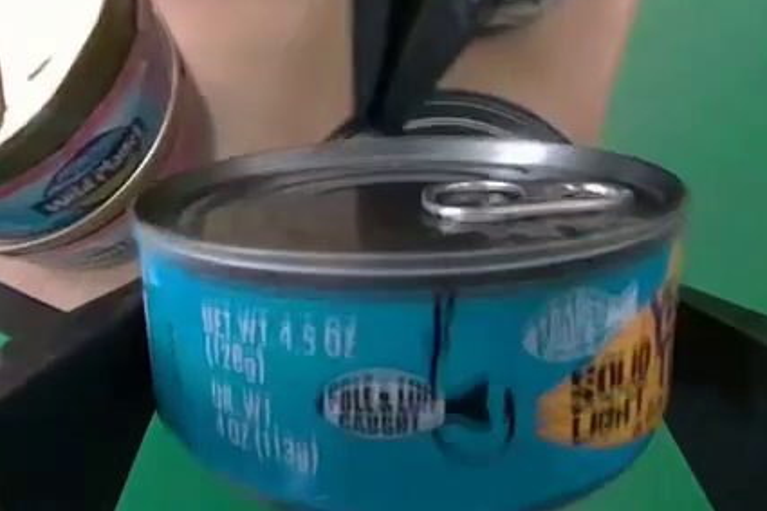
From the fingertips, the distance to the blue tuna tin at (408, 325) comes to 5.1cm.
